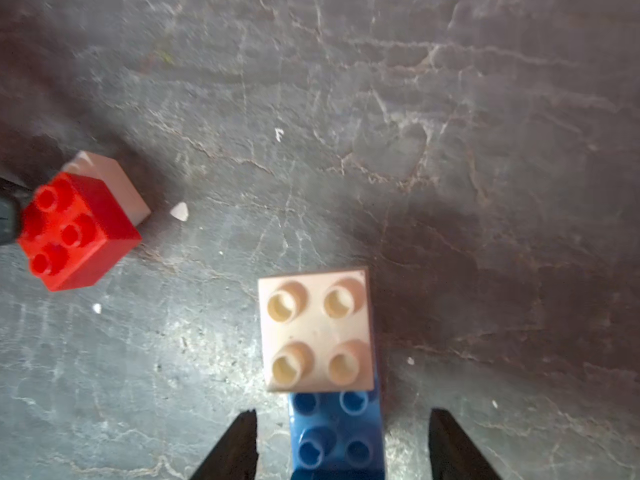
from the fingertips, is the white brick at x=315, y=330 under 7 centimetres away Yes.
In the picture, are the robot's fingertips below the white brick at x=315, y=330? Yes.
